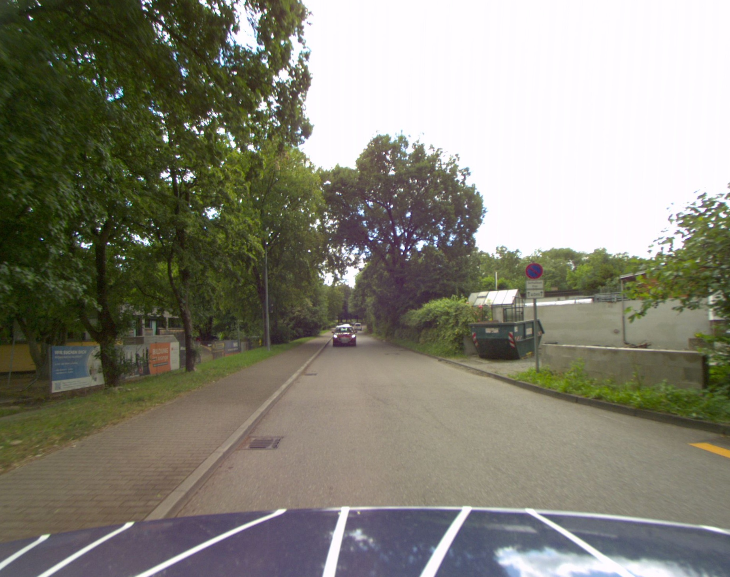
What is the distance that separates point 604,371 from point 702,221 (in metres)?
3.16

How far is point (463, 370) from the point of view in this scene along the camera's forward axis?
12248 millimetres

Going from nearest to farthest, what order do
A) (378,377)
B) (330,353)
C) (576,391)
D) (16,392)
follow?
1. (576,391)
2. (378,377)
3. (16,392)
4. (330,353)

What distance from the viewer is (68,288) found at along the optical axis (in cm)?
658

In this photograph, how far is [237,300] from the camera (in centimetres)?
2641

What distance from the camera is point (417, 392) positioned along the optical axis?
8.80 m

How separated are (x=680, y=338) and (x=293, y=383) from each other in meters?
15.2

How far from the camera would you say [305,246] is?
71.9 feet

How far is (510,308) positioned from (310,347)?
43.8 ft

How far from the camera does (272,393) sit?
8.25 m

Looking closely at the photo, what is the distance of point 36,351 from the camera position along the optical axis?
14.3 m

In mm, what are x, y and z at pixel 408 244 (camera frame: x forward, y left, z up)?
(35909, -4136, 4165)

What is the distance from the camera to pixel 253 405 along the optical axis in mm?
6984

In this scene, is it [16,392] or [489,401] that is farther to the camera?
[16,392]

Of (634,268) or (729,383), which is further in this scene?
(634,268)

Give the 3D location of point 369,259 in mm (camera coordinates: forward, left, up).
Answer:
(39863, -460, 3029)

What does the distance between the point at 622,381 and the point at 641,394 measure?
0.46 meters

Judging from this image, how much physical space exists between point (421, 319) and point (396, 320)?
13.2m

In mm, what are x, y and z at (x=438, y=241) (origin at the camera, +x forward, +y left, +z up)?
(36812, -7191, 4560)

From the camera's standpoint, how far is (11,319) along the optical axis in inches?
222

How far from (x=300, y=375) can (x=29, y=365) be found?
15.1m

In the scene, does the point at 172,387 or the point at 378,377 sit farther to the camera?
the point at 378,377

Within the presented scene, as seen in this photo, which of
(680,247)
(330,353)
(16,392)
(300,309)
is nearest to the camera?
(680,247)
